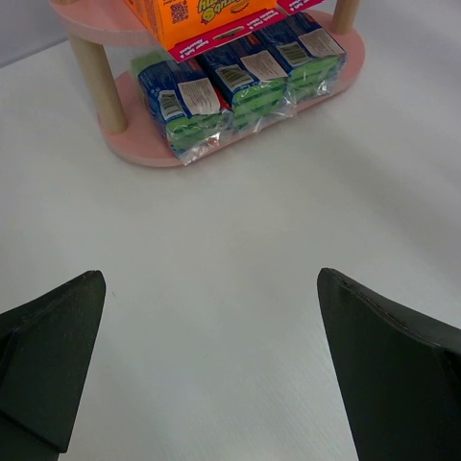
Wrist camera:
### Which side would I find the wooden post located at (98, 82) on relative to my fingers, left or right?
Left

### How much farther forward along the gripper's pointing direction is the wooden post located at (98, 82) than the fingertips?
Roughly 11.4 inches

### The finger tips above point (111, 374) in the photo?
Yes

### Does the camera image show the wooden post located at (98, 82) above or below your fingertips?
Above

